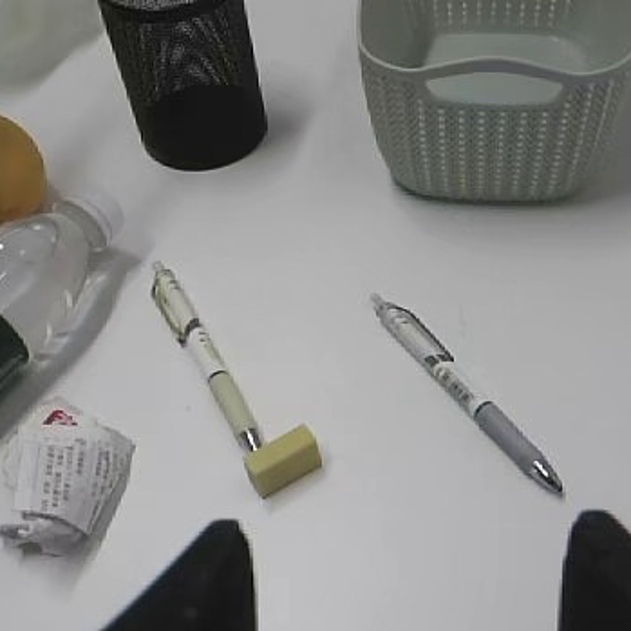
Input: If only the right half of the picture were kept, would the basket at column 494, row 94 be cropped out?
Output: no
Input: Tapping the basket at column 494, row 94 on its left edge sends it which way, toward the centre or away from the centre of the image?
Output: away from the centre
